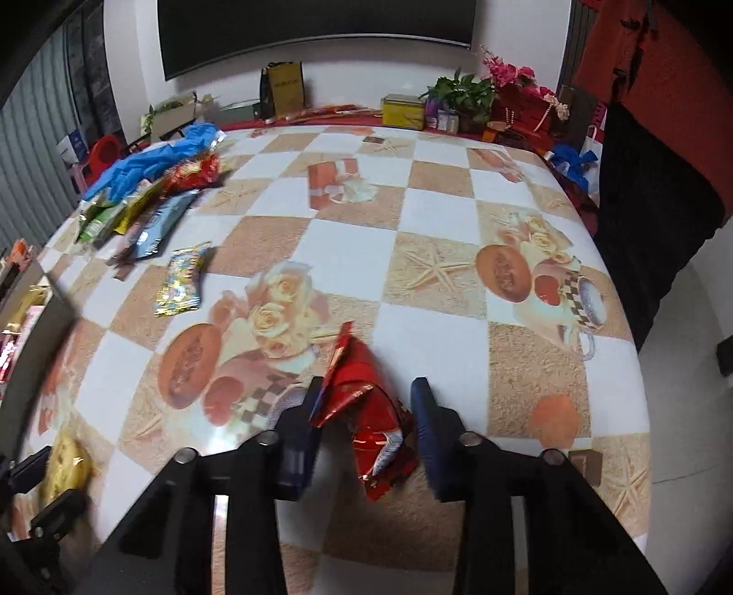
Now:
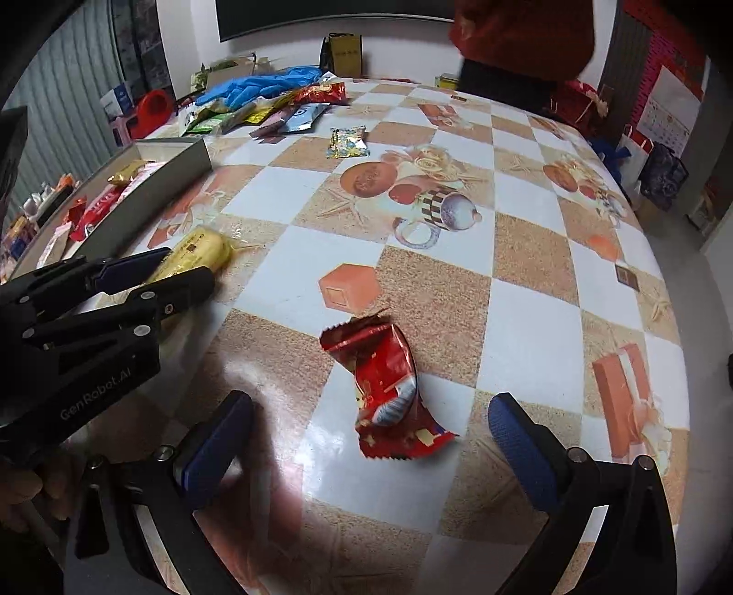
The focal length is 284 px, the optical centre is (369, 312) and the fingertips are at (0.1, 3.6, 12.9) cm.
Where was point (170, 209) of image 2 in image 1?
[47, 380]
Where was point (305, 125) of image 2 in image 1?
[152, 246]
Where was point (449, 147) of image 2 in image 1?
[317, 261]
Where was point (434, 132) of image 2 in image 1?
[306, 228]
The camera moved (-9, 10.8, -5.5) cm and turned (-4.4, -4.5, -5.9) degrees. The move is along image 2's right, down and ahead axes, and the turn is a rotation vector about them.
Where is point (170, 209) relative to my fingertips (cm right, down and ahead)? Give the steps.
Same point in image 1: (47, 380)
Lens distortion: too large to triangulate
Depth: about 18.5 cm
Right of the camera: about -16.9 cm
Down from the camera: about -8.8 cm
Offset = (right, down, depth) - fingertips = (-16.9, -8.8, 18.5) - (0.1, 3.6, 12.9) = (-17.0, -12.4, 5.6) cm
Between the fingers? no
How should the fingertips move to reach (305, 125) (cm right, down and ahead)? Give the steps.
Same point in image 1: (152, 246)
Lens distortion: too large to triangulate
Depth: about 23.9 cm
Right of the camera: about -6.6 cm
Down from the camera: about -19.3 cm
Offset = (right, down, depth) - fingertips = (-6.6, -19.3, 23.9) - (0.1, 3.6, 12.9) = (-6.7, -22.9, 11.0) cm
Between the fingers? no
